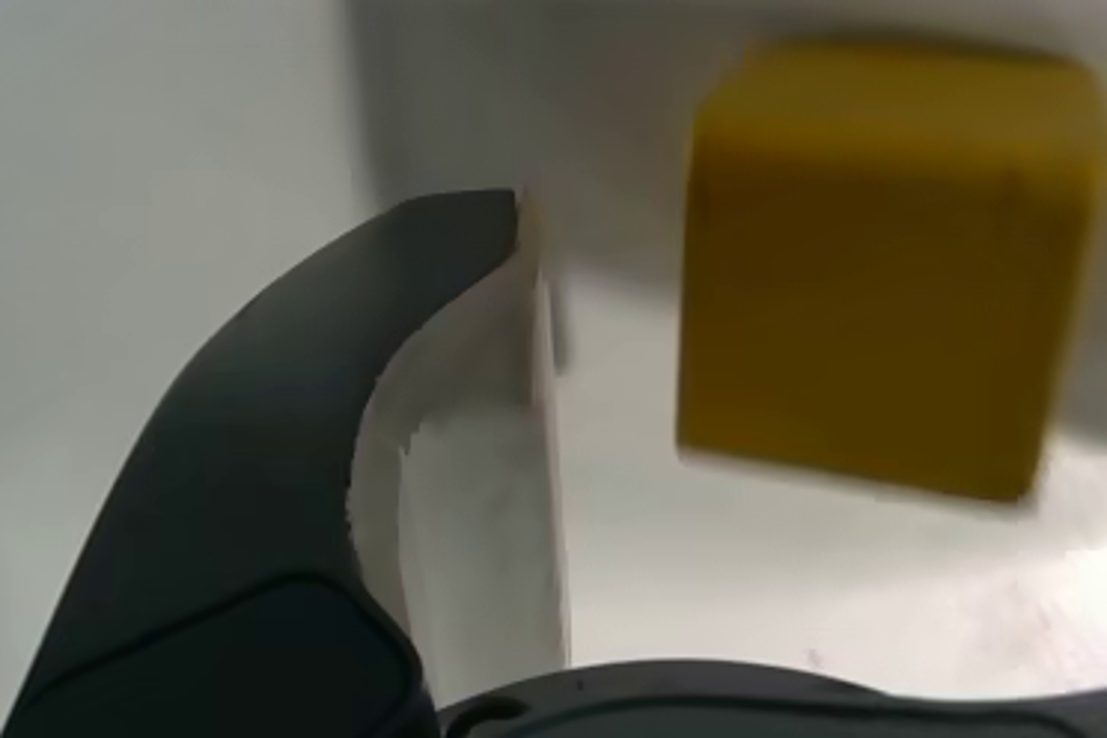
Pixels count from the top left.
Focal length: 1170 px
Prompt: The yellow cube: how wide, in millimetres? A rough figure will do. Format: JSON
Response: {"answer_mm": 40}

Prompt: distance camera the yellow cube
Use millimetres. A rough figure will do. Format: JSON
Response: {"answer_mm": 118}

